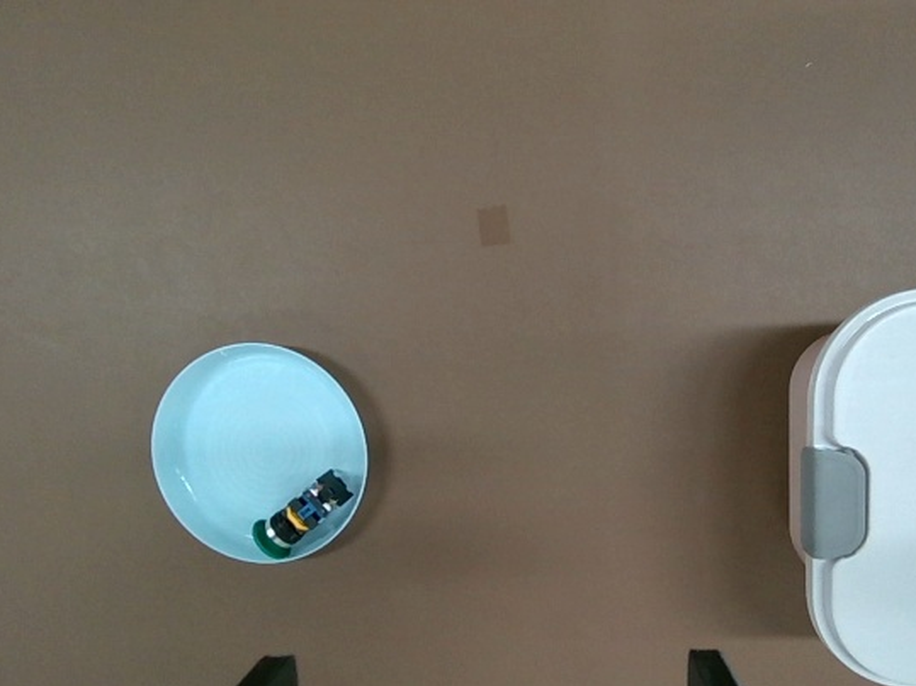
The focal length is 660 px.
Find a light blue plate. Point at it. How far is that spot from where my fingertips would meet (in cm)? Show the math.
Where the fingertips would meet: pixel (497, 663), depth ≈ 16.4 cm
Light blue plate: pixel (252, 423), depth ≈ 55.5 cm
Forward = object depth − fingertip depth = 55.5 − 16.4 = 39.1 cm
Right of the fingertips ≈ -23.2 cm
Down from the fingertips ≈ -5.5 cm
Straight-line distance = √(forward² + right² + down²) = √(39.1² + (-23.2)² + (-5.5)²) = 45.8 cm
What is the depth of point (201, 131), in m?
0.529
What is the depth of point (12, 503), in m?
0.585
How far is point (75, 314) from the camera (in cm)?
55.7
